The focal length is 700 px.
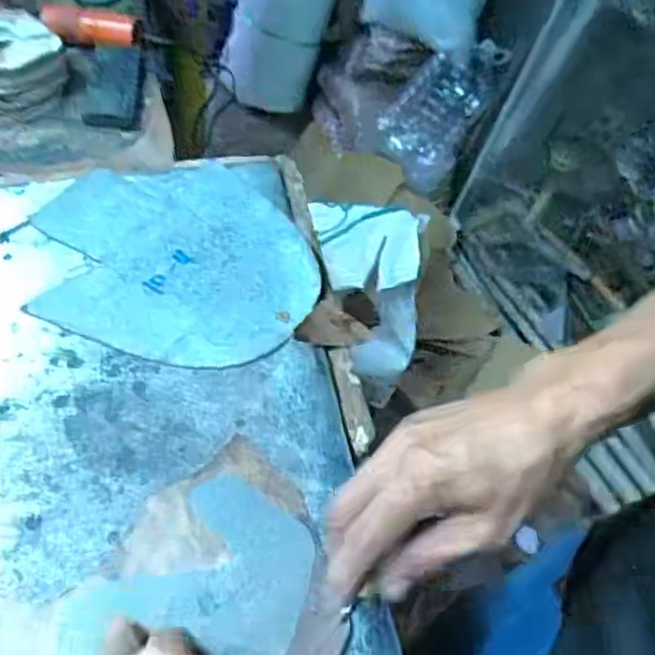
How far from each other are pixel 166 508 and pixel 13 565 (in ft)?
0.291

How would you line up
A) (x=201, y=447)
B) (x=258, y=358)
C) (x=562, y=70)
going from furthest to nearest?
(x=562, y=70) → (x=258, y=358) → (x=201, y=447)

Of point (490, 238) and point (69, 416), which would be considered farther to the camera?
point (490, 238)

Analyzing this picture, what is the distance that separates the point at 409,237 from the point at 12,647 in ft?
3.482

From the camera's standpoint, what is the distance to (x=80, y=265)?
54.8 cm

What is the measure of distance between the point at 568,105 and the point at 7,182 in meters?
1.480

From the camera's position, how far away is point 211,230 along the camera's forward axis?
22.73 inches

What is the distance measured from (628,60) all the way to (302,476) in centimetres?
155.8

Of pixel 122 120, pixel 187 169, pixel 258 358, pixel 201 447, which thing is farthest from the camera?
pixel 122 120

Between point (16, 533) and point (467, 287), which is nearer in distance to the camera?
point (16, 533)

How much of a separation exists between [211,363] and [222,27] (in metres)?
1.942

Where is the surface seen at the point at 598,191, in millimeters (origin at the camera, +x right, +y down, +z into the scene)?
(682, -343, 1764)

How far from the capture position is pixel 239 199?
598 millimetres

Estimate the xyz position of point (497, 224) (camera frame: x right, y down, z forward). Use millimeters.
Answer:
(446, -272, 1841)

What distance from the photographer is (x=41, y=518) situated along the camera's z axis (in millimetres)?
419

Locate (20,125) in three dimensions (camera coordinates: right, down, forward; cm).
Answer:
(-30.1, -19.8, 68.6)

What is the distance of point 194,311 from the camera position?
1.730 feet

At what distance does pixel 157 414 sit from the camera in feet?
1.551

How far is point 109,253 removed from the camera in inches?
21.84

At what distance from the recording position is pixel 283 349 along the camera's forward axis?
0.508 m

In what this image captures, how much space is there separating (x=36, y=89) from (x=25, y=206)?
0.604ft

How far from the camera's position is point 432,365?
1.642 metres

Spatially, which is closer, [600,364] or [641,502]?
[600,364]
